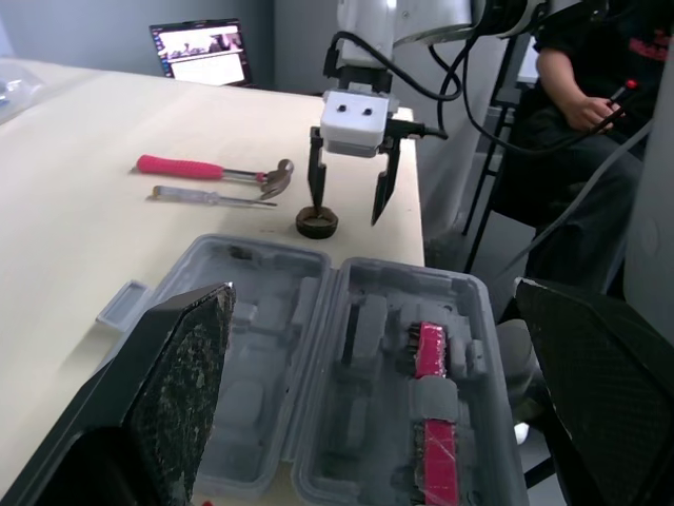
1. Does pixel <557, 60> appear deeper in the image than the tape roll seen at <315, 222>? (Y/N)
Y
